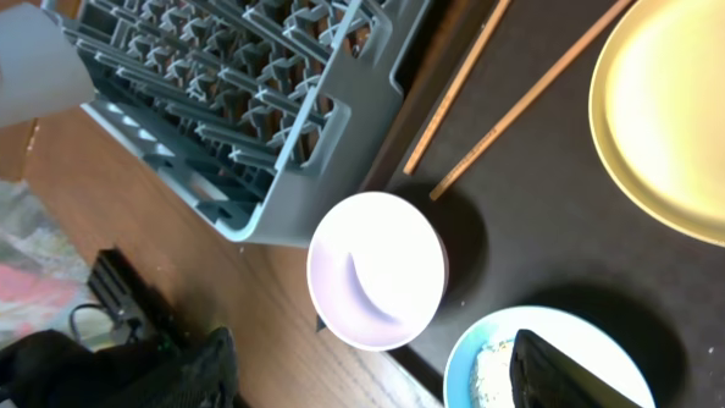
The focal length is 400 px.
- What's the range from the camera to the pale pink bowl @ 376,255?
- 35.2cm
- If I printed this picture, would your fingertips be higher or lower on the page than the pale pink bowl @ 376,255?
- Lower
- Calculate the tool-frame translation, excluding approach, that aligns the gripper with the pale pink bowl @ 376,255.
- Right by 0.5cm; down by 10.5cm
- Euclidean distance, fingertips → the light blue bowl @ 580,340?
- 20.5cm
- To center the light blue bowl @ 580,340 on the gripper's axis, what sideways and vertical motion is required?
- Right by 13.1cm; down by 10.0cm
